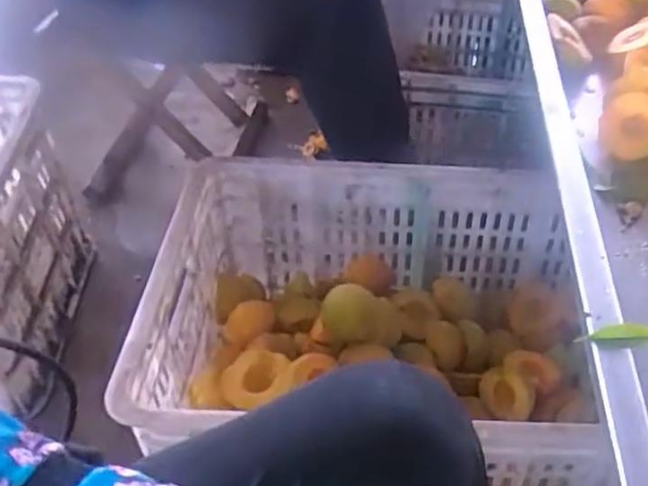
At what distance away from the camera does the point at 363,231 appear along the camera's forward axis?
0.847 metres

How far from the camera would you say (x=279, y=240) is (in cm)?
86.1

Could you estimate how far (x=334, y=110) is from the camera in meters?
1.074

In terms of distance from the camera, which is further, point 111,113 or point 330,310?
point 111,113

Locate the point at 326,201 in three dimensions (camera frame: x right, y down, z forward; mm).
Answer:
(4, -48, 819)

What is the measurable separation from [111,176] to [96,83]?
166 millimetres

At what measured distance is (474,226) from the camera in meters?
0.818

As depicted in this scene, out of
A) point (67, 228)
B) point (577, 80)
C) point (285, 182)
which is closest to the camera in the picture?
point (577, 80)

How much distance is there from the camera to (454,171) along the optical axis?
0.773 m

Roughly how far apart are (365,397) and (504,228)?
0.519 m

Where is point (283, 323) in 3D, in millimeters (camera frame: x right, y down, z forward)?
(-45, 93, 796)

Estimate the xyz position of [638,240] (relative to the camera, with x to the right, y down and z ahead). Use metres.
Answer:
(0.242, -0.003, 0.501)

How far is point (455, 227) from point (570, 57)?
0.787 feet

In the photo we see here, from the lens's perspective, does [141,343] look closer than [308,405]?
No

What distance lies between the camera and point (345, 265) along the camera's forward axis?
34.57 inches

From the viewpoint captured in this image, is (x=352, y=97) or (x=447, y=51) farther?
(x=447, y=51)

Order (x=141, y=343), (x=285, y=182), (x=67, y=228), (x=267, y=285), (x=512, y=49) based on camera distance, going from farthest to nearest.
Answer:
1. (x=512, y=49)
2. (x=67, y=228)
3. (x=267, y=285)
4. (x=285, y=182)
5. (x=141, y=343)

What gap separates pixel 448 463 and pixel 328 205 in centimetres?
51.4

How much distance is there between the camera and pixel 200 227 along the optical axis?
0.763 meters

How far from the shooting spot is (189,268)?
29.12 inches

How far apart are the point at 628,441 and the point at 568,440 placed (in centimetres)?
21.1

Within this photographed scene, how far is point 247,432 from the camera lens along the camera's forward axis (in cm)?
35.6

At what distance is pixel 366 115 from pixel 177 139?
12.53 inches
